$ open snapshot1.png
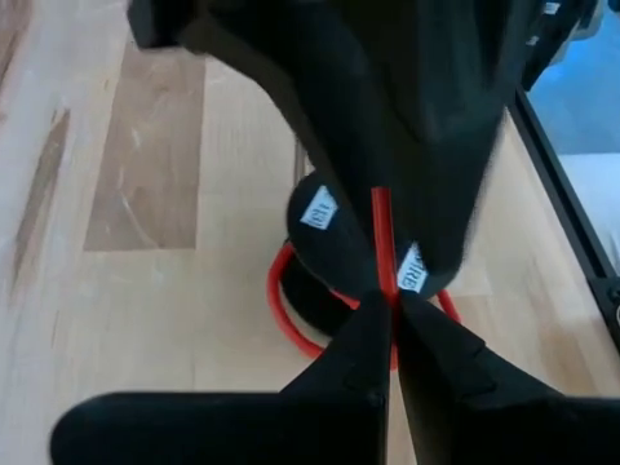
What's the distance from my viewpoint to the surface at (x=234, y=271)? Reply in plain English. 17.8 centimetres from the camera.
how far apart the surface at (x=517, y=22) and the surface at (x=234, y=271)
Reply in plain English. Close to 13.5 centimetres.
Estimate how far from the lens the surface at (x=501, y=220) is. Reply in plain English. Roughly 20.7 centimetres.
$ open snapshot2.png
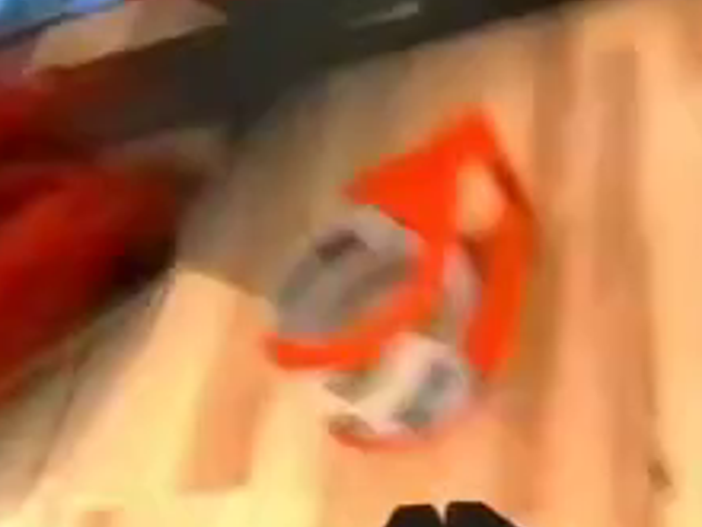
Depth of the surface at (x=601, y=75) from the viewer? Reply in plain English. About 51.0 centimetres from the camera.
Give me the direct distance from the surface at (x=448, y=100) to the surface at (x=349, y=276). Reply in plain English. Best guess: 15.5 centimetres.
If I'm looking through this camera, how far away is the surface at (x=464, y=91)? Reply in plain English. I'd say 55.2 centimetres.
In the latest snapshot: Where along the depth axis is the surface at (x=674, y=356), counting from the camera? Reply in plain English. 37.8 centimetres from the camera.
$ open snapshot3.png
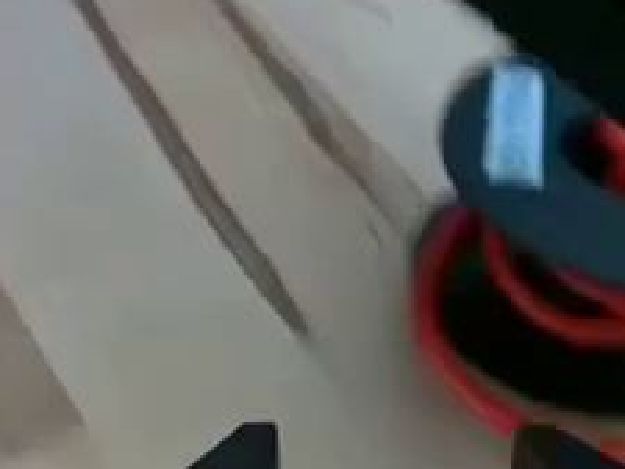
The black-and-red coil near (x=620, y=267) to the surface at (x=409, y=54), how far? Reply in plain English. Approximately 10.8 centimetres.
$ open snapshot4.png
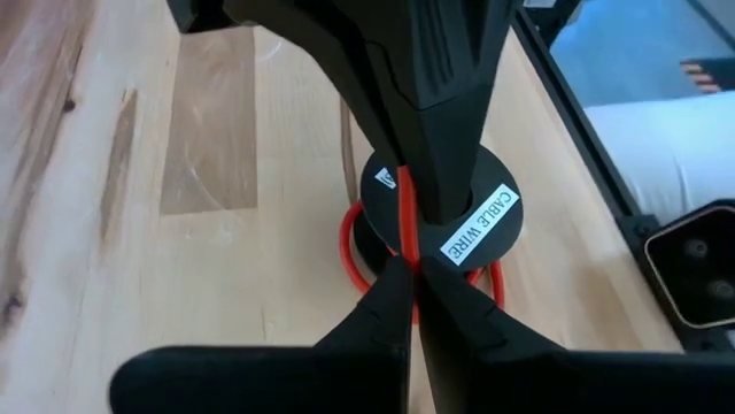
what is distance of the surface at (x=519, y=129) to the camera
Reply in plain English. Depth: 22.2 centimetres.
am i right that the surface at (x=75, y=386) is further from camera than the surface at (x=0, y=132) no
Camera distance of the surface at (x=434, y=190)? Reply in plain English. The surface at (x=434, y=190) sits about 10.0 centimetres away.
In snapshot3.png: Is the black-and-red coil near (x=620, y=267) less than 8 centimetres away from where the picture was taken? no
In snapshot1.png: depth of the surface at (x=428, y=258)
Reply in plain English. Around 9.6 centimetres.
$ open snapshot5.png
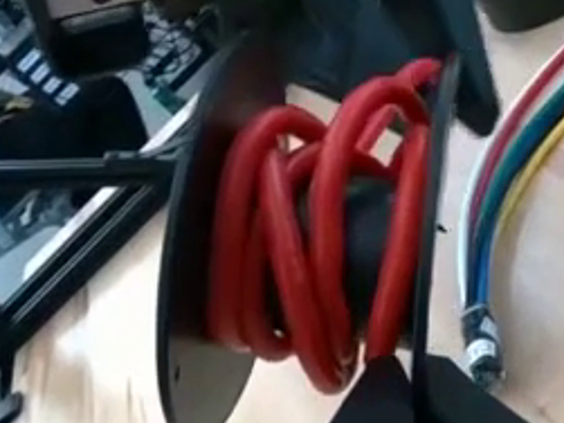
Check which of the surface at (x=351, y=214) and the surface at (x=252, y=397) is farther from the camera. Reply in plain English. Probably the surface at (x=252, y=397).
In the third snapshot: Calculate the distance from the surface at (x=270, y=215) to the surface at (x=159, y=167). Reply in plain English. 2.8 centimetres or so.
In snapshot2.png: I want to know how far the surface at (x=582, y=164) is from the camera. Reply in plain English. Approximately 47.3 centimetres.
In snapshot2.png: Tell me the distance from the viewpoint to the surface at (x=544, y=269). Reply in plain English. Around 43.8 centimetres.
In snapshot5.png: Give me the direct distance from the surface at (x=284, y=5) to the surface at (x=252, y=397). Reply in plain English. Looks like 23.7 centimetres.
